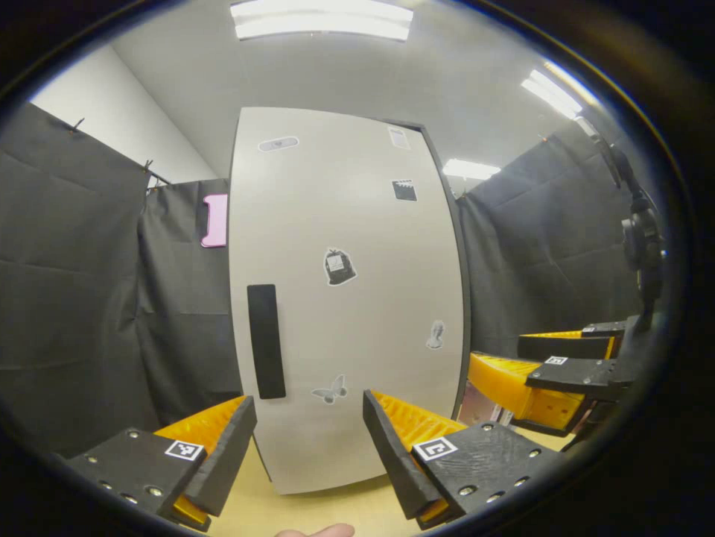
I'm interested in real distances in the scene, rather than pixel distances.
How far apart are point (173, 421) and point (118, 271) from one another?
29.82 inches

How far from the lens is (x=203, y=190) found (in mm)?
904

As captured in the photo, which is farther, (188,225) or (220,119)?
(220,119)

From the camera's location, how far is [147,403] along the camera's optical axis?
50.7cm

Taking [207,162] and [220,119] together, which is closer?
[220,119]

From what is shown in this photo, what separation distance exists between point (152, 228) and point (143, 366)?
0.68 m

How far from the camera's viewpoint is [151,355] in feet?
2.02

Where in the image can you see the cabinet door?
[349,299]

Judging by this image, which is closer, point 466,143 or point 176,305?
point 176,305

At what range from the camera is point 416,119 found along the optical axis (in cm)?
171.2

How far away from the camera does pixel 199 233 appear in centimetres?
85.9

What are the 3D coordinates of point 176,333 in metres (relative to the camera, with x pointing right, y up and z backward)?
(-0.684, -0.293, -0.692)

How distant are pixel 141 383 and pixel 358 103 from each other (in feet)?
8.01

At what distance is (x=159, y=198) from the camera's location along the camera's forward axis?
79.9 centimetres

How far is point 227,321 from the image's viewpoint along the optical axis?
801mm

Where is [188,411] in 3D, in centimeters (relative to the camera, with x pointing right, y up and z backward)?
(-65.2, -68.1, -62.3)

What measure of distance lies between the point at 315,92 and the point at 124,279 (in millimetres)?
1867

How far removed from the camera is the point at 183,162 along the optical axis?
1468 mm
